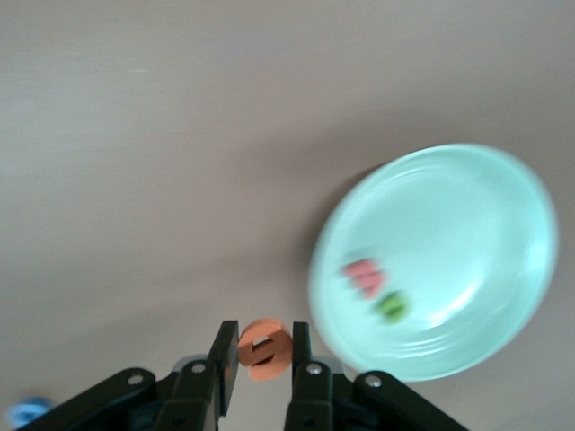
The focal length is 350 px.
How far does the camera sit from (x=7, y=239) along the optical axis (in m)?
0.24

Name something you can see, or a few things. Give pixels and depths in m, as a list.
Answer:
- green plate [467,206]: 0.277 m

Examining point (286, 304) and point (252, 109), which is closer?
point (252, 109)

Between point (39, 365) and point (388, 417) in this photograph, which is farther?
point (39, 365)

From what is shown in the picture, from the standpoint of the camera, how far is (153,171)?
0.797ft

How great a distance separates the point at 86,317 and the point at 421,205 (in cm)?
27.2

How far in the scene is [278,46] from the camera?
0.23 metres

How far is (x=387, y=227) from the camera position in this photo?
0.27 meters

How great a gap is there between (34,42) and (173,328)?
21.6cm

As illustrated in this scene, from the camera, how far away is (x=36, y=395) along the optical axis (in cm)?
27.2

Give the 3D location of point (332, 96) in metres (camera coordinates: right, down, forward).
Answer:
(0.031, -0.086, 0.247)

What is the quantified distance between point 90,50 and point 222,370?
0.21 metres

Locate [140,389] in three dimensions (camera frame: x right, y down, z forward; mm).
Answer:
(-46, 53, 106)

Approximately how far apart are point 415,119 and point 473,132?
1.95 inches

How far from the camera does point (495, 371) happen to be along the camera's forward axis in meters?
0.33

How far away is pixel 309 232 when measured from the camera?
0.27m

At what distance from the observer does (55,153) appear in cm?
23.1

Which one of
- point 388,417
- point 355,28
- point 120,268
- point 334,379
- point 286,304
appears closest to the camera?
point 388,417
